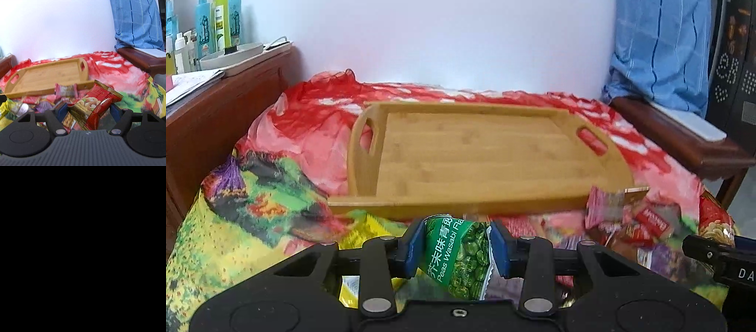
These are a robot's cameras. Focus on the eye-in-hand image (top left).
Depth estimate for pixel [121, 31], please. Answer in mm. Around 605 mm.
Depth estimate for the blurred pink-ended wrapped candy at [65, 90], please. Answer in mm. Around 264 mm.
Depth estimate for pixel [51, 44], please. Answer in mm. Around 705 mm.
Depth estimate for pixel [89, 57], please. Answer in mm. Around 513 mm.
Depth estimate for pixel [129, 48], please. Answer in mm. Around 636 mm.
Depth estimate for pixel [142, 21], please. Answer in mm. Around 546 mm.
